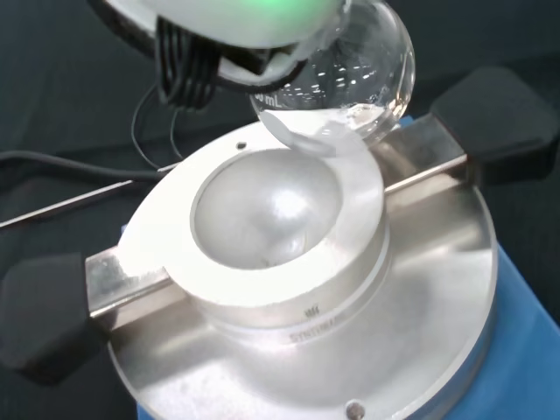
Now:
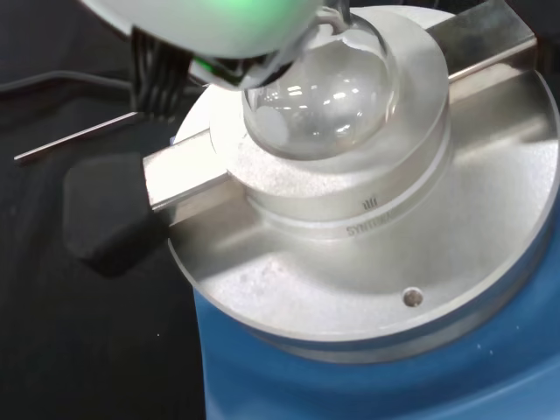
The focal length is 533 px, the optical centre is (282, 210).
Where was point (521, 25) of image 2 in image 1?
[452, 143]
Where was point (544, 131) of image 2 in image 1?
[478, 241]
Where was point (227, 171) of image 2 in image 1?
[169, 277]
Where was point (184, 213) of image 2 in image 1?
[125, 317]
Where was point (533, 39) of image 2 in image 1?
[463, 156]
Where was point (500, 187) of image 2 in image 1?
[438, 295]
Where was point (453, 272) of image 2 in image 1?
[394, 383]
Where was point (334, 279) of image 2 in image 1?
[277, 389]
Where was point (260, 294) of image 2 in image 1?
[200, 405]
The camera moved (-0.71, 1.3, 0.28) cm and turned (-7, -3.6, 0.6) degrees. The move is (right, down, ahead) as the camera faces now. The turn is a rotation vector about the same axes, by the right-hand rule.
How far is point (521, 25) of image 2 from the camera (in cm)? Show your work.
Same point in image 1: (452, 143)
Lens distortion: small
With the camera's turn undone = (452, 143) rotated by (7, 3.6, -0.6) degrees = (493, 71)
Parallax in y = 71 − 25 = 46 px
Pixels from centre = 71 − 210 = -139 px
Depth = (focal length × move down − pixels from centre × move ahead) / parallax = (533 × 1.3 − (-139) × 0.28) / 46 = (692.9 − (-38.92)) / 46 = 731.82 / 46 = 15.9 cm
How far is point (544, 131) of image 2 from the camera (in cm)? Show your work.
Same point in image 1: (478, 241)
Lens distortion: small
With the camera's turn undone = (478, 241) rotated by (7, 3.6, -0.6) degrees = (517, 173)
Parallax in y = 173 − 131 = 42 px
Pixels from centre = 173 − 210 = -37 px
Depth = (focal length × move down − pixels from centre × move ahead) / parallax = (533 × 1.3 − (-37) × 0.28) / 42 = (692.9 − (-10.36)) / 42 = 703.26 / 42 = 16.7 cm
